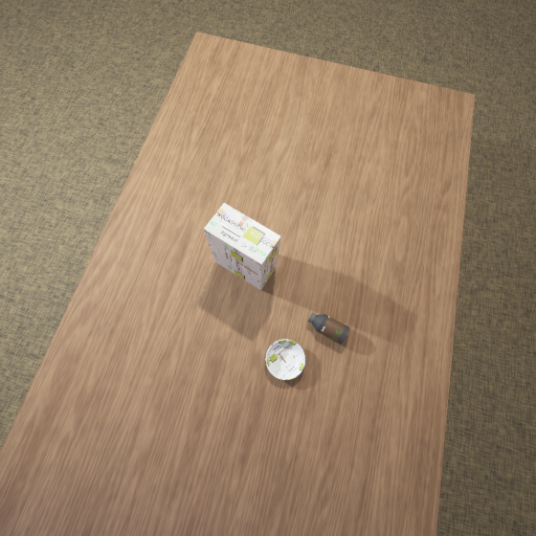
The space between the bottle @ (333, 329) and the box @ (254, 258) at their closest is 17.2 cm.
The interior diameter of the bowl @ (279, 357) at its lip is 11.0 cm.
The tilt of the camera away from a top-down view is 19°.
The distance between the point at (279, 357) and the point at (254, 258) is 33.8 cm.
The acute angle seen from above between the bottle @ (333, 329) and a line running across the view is 29°.
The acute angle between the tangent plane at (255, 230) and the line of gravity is 90°.
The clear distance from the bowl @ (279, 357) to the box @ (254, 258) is 16.8 cm.
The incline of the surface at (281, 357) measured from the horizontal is 0°.
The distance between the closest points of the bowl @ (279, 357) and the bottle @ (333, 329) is 6.8 cm.
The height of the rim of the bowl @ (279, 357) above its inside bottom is 3.0 cm.
